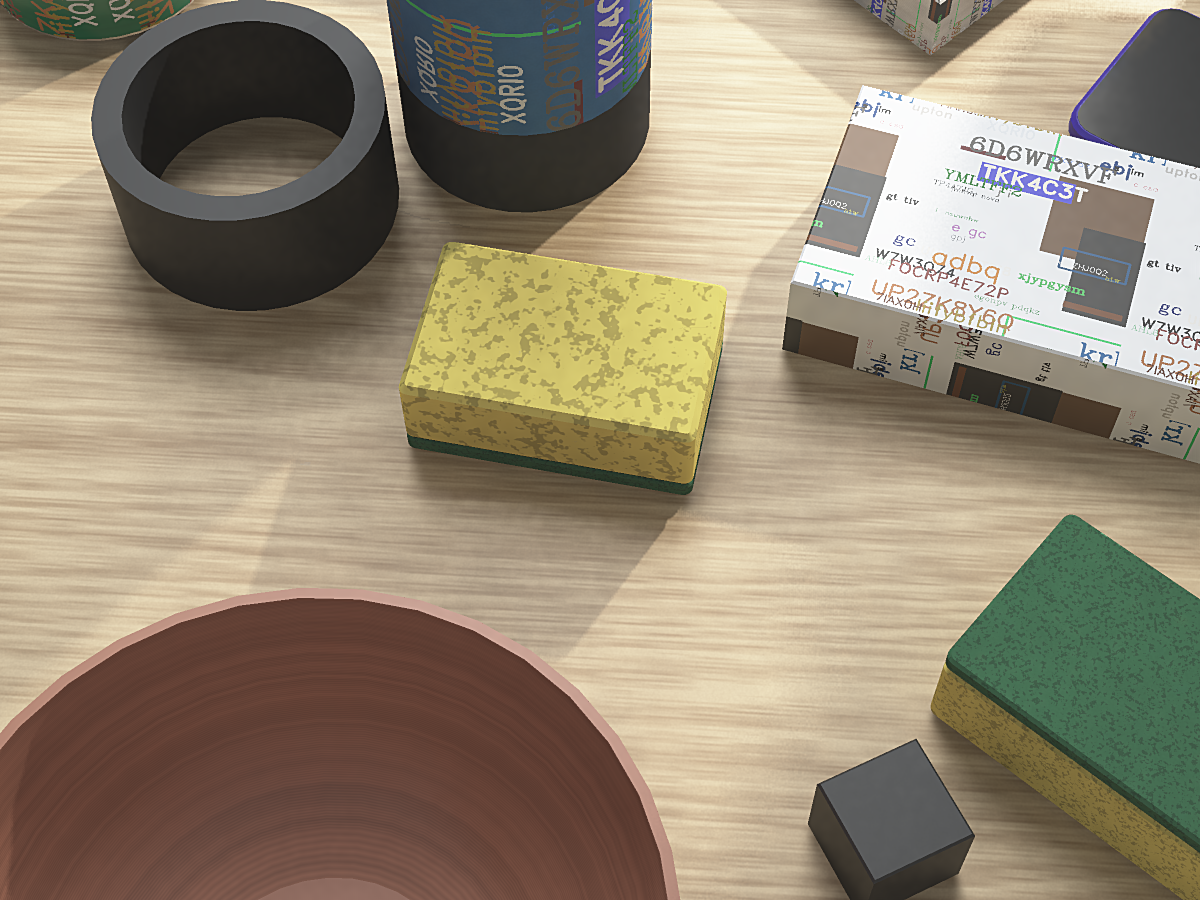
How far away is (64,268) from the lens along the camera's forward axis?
65.2 cm

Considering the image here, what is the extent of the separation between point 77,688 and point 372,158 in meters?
0.210

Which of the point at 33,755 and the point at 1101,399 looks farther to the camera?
the point at 1101,399

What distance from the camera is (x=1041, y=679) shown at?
52.8 centimetres

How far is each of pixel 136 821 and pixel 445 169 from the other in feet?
0.824

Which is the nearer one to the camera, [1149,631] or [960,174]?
[1149,631]

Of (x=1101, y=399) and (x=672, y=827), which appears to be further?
(x=1101, y=399)

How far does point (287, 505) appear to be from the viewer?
0.602m

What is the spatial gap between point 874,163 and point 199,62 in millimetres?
232

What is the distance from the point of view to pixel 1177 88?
0.680m

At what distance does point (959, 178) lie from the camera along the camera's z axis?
0.621m

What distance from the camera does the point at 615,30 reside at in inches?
23.90

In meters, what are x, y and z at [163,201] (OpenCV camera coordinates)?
(-0.138, -0.078, 0.605)

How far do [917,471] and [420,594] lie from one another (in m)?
0.161

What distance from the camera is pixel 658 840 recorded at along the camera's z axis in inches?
18.44

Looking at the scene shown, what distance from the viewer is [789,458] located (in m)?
0.610

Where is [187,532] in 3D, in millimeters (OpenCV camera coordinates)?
(-128, 26, 597)
